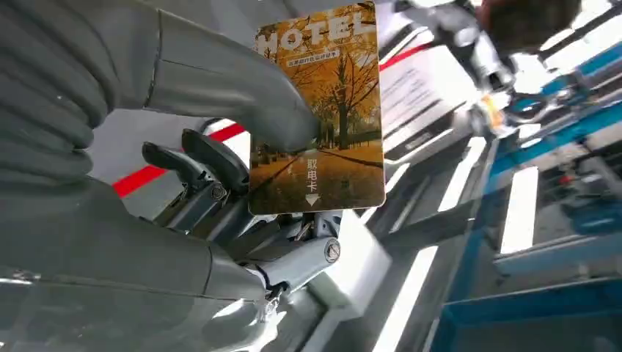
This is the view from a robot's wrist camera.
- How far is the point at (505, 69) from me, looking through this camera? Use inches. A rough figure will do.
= 64
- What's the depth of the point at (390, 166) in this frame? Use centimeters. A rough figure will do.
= 837
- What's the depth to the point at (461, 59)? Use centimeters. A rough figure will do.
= 169
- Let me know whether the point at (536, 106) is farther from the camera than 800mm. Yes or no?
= yes
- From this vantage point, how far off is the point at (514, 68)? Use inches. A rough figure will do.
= 66
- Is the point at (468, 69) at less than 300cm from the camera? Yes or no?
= yes
